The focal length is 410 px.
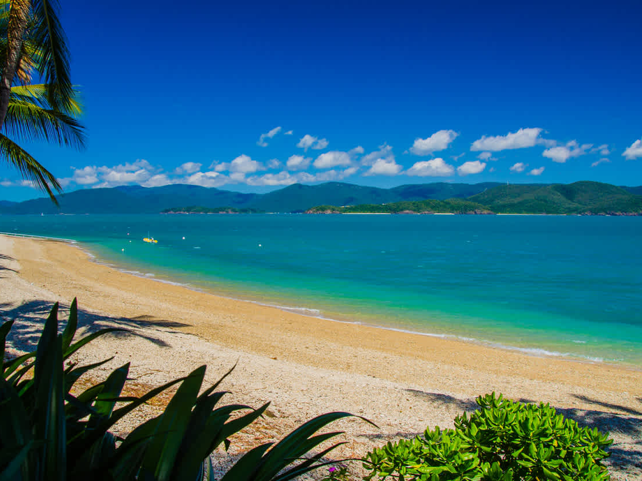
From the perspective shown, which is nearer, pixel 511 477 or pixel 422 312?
pixel 511 477

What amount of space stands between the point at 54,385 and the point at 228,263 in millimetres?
31864

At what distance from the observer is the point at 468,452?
2321 millimetres

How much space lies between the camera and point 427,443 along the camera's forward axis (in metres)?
2.23

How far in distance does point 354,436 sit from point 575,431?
2264 mm

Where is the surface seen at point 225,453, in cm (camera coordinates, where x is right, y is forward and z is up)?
(-81, 347, -181)

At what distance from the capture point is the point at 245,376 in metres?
6.34

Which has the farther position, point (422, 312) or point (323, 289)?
point (323, 289)

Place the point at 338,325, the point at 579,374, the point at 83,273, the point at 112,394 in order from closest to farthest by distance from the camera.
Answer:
1. the point at 112,394
2. the point at 579,374
3. the point at 338,325
4. the point at 83,273

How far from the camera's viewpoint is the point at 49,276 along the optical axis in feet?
60.2

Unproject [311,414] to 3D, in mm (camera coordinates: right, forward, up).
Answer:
(-122, 4983, -2117)

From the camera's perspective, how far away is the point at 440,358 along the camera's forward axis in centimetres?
1031

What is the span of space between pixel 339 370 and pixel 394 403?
264cm

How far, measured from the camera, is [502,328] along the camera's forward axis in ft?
49.0

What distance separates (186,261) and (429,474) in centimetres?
3321

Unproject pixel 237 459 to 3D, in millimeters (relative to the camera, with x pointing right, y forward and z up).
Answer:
(-695, 3382, -1817)

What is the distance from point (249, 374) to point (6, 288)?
9569 mm

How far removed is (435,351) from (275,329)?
15.0 feet

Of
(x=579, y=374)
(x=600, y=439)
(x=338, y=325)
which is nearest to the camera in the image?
(x=600, y=439)

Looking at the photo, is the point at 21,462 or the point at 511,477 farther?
the point at 511,477

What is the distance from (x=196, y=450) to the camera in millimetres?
1392

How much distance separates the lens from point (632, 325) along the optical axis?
630 inches

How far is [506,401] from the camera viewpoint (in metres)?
2.54
